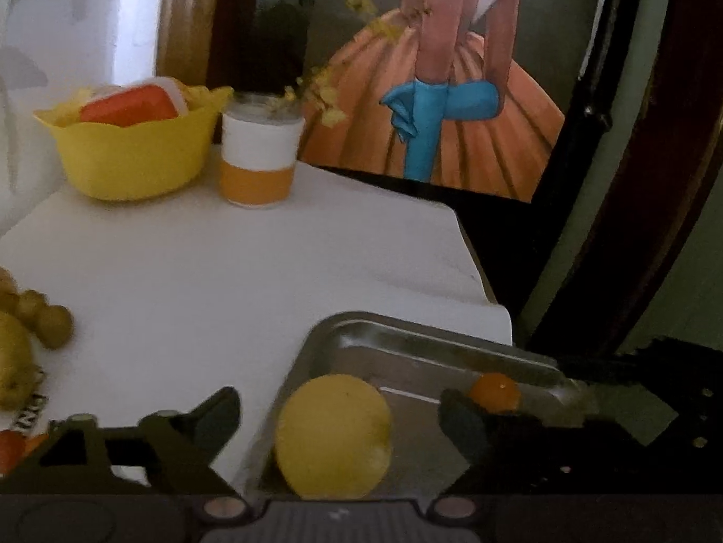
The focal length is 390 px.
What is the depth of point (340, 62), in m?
0.617
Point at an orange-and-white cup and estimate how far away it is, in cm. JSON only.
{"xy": [261, 128], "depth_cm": 33.0}
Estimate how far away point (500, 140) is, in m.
0.748
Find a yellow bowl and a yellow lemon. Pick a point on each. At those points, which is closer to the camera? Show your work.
Yellow bowl: pixel (147, 159), depth: about 30.9 cm
Yellow lemon: pixel (335, 424), depth: about 15.7 cm
Compare the depths: 15.7 < 30.9
Closer: yellow lemon
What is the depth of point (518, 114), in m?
0.713
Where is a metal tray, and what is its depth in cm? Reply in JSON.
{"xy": [408, 360], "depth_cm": 25.9}
